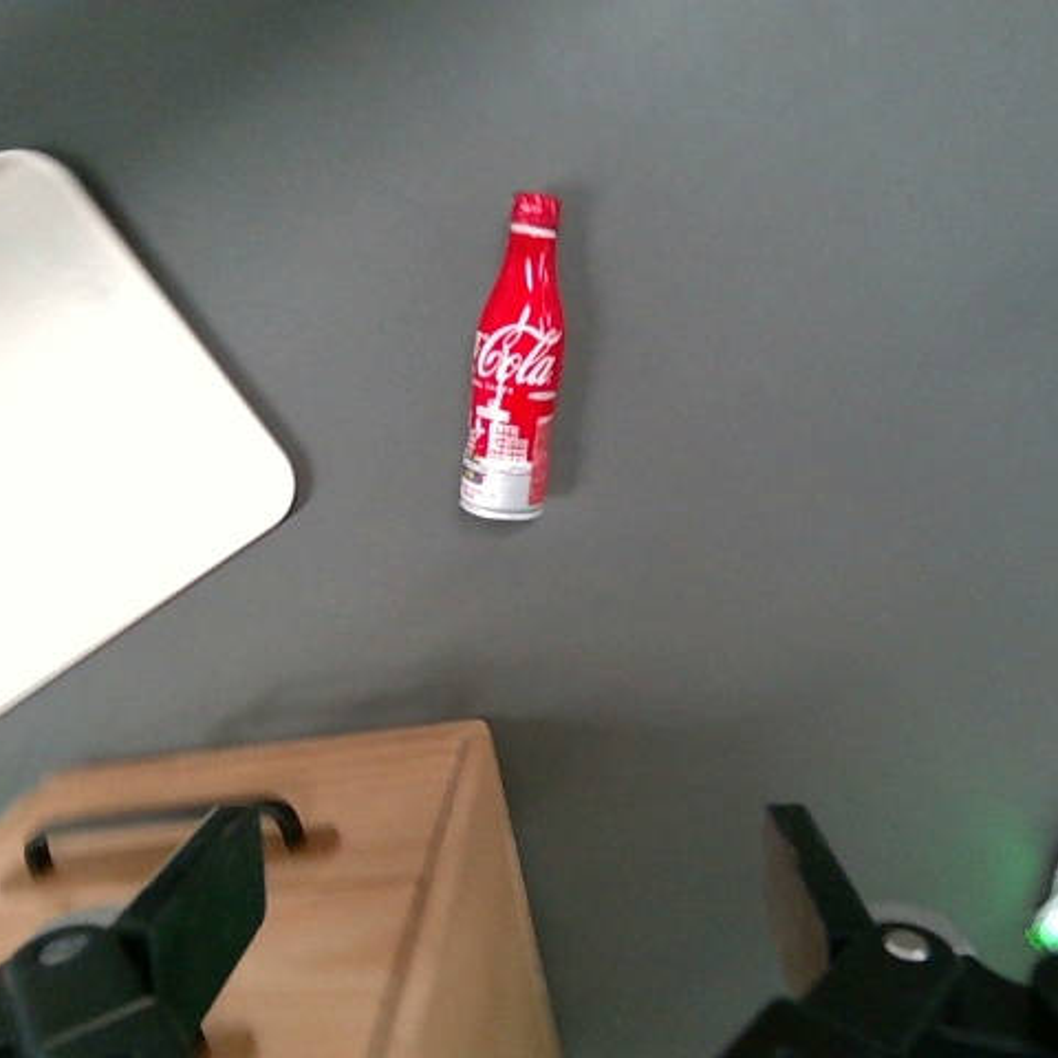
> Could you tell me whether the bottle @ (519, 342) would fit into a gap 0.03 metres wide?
No.
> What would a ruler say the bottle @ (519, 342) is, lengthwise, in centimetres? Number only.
18
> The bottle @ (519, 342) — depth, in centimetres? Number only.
47
